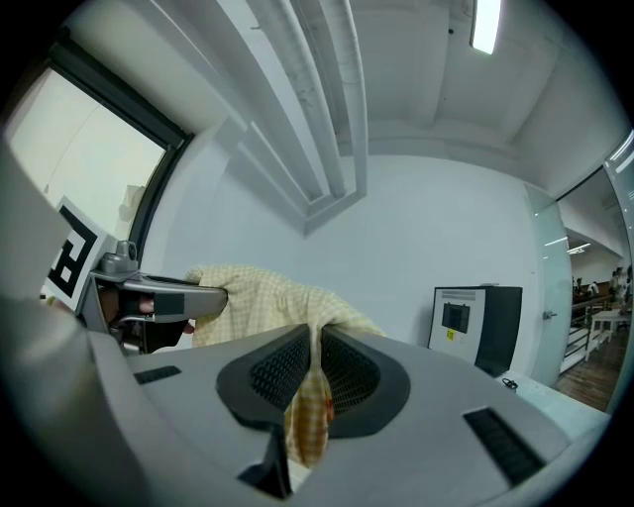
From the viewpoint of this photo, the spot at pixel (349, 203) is 52 inches away.
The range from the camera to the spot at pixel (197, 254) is 16 inches.
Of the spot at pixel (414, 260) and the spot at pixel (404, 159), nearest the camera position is the spot at pixel (414, 260).
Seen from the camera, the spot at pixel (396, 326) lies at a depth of 38 inches.
